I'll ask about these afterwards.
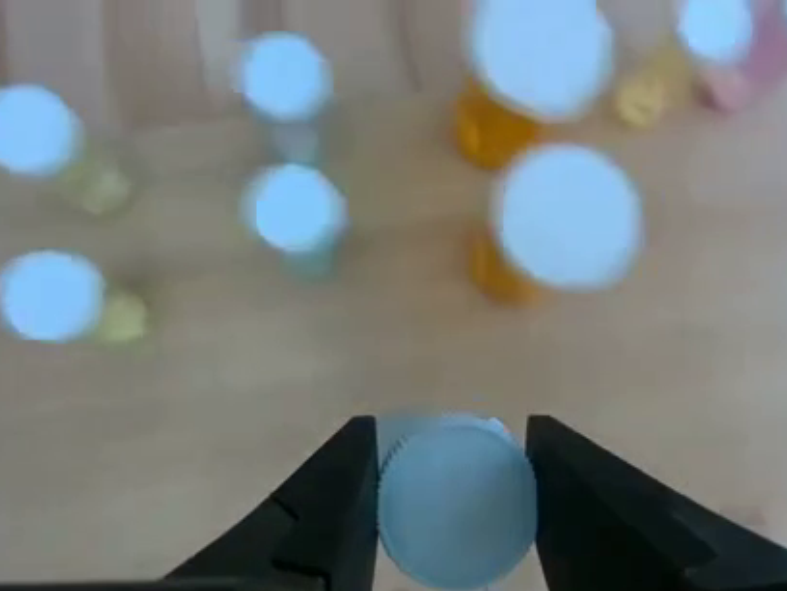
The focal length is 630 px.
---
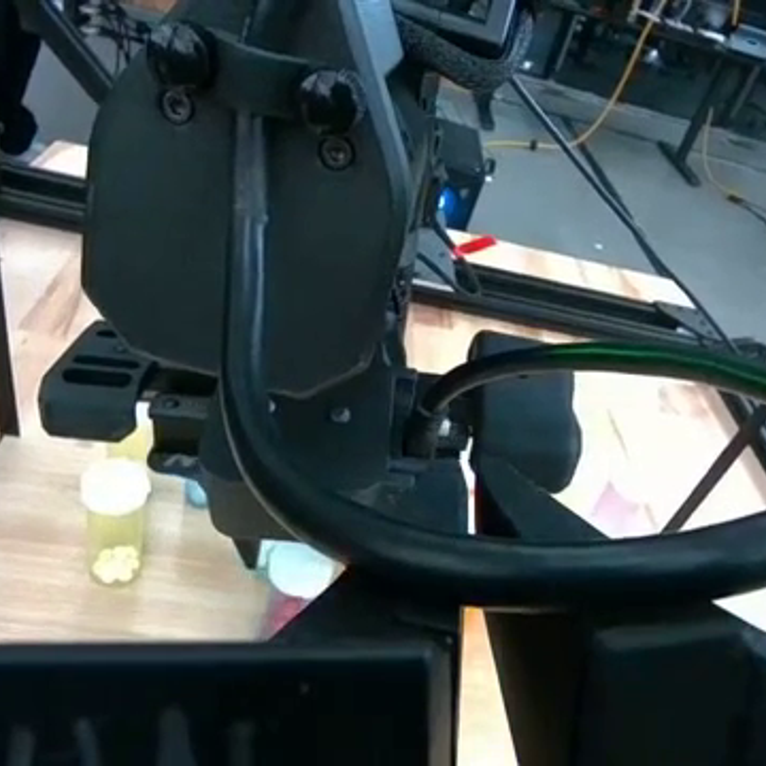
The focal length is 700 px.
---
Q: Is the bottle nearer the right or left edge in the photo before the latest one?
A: left
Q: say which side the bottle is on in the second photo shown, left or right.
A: left
